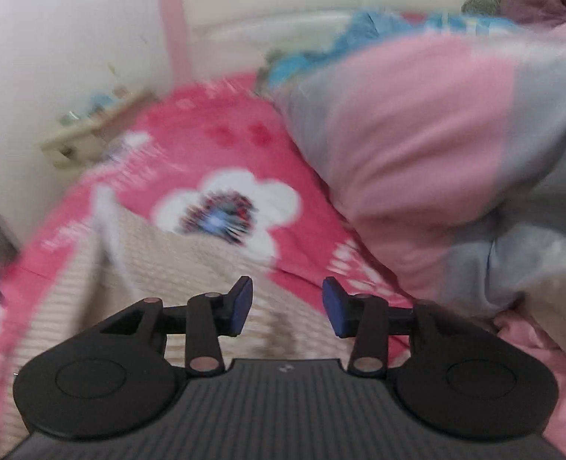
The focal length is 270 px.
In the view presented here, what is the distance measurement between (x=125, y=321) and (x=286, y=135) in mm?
533

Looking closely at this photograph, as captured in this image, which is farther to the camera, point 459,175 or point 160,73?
point 160,73

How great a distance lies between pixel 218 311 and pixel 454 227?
17.5cm

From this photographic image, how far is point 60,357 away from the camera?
1.87 inches

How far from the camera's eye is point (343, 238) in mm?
319

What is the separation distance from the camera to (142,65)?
38.50 inches

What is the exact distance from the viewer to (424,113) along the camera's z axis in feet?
0.550

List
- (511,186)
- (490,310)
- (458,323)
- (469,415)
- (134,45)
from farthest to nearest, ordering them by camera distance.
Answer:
(134,45) → (490,310) → (511,186) → (458,323) → (469,415)

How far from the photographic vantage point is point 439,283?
0.667 ft

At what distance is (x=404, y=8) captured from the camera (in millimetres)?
631

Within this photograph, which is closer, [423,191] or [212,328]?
[212,328]

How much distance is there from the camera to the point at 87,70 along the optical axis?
970 mm

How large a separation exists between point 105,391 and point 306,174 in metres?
0.423

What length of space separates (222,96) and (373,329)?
86.6 centimetres

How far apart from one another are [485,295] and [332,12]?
92.8cm

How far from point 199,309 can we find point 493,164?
0.174 meters

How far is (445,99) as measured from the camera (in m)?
0.151

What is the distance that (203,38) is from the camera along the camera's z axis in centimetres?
81.6

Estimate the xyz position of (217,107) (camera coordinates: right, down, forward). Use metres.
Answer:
(-0.190, -0.356, 0.742)

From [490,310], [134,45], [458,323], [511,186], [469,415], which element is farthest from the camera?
[134,45]

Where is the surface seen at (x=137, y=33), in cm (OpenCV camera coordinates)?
(-64.1, -85.8, 86.9)

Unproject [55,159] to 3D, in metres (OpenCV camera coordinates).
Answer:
(-1.097, -0.333, 0.980)

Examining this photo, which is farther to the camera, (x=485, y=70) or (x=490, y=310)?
(x=490, y=310)
